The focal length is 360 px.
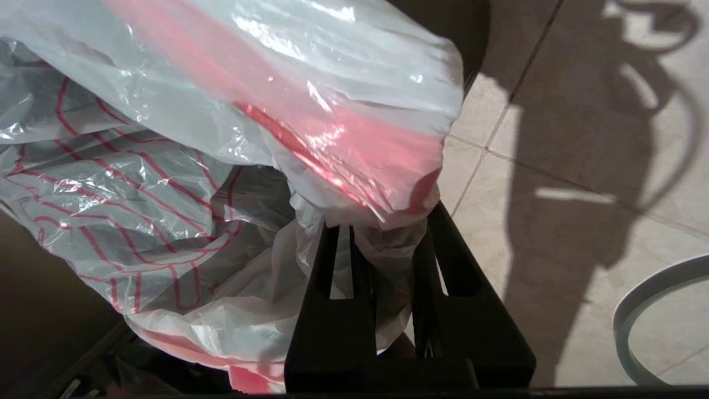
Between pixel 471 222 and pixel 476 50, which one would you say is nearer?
pixel 476 50

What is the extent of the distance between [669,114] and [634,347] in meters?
0.290

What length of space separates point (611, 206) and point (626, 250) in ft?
0.185

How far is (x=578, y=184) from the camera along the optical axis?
0.343 meters

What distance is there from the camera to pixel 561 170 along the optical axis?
34.2 centimetres

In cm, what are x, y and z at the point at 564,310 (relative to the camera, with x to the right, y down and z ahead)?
(25.4, 13.2, 43.0)

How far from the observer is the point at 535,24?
288 millimetres

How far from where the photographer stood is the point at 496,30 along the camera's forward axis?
0.991 ft

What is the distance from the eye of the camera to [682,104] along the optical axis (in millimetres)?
277

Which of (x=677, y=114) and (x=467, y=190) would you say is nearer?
(x=677, y=114)

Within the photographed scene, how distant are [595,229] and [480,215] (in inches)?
4.43

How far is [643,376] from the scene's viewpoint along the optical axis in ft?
1.429

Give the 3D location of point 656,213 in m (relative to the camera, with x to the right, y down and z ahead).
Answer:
(0.280, 0.010, 0.328)

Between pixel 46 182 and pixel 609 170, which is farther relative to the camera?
pixel 609 170

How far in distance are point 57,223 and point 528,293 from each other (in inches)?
17.99

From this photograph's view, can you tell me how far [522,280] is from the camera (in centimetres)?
42.9

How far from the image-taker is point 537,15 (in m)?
0.285
